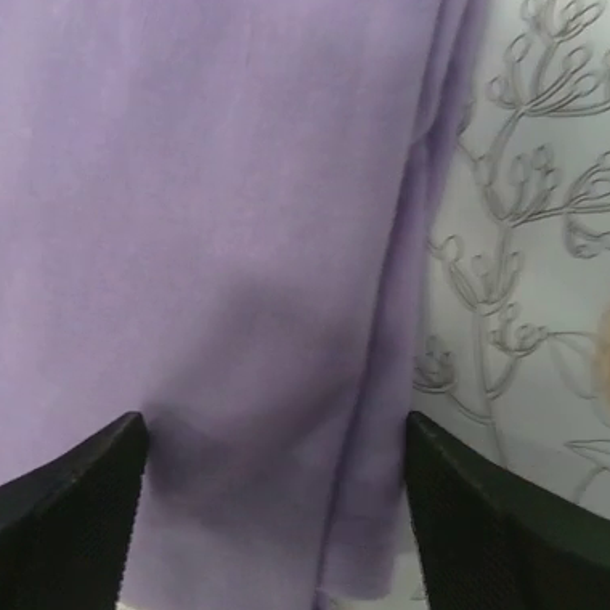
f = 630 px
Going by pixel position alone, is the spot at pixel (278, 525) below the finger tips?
yes
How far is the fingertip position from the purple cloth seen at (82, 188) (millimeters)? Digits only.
79
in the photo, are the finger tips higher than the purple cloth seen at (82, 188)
no
